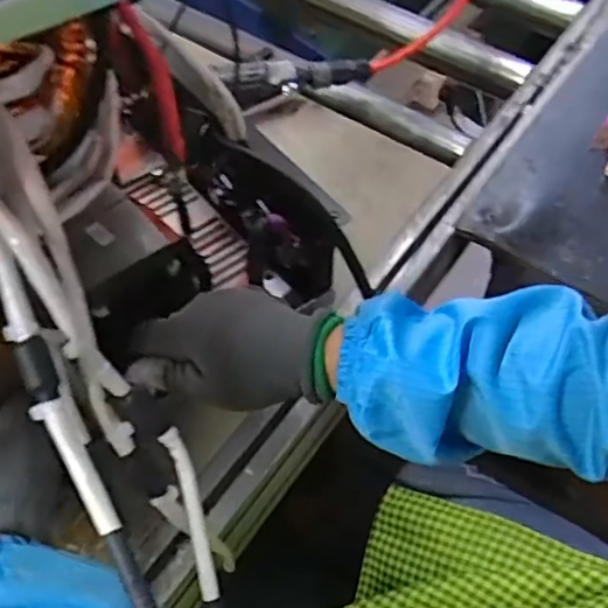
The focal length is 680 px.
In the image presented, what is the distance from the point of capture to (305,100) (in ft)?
2.365

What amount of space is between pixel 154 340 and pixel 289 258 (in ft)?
0.478

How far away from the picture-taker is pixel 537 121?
713 millimetres

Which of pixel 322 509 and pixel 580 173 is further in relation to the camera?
pixel 322 509

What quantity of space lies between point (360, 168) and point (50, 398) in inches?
17.24

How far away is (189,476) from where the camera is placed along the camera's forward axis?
1.181ft

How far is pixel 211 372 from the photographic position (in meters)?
0.433

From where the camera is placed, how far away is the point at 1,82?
0.324m

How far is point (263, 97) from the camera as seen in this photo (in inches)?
27.83

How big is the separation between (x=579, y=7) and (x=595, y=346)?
2.098 ft

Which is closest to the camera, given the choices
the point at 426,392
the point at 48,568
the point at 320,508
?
the point at 48,568

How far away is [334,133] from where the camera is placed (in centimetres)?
69.9

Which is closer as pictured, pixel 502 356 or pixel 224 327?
pixel 502 356

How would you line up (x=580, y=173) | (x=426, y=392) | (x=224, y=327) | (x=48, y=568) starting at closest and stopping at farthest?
(x=48, y=568)
(x=426, y=392)
(x=224, y=327)
(x=580, y=173)

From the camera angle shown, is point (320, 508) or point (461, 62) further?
point (320, 508)

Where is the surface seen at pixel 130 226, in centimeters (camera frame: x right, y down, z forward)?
(-11.6, -5.1, 48.5)

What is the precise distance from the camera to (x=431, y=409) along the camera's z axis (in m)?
0.387

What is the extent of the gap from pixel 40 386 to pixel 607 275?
0.485 metres

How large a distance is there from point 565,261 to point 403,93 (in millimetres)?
649

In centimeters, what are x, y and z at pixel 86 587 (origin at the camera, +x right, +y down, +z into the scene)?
(-9.8, 13.0, 31.3)

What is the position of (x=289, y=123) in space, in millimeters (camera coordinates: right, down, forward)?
(-11, -176, 699)

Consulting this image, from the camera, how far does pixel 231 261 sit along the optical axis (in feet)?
1.977

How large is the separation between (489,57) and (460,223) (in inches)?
11.25
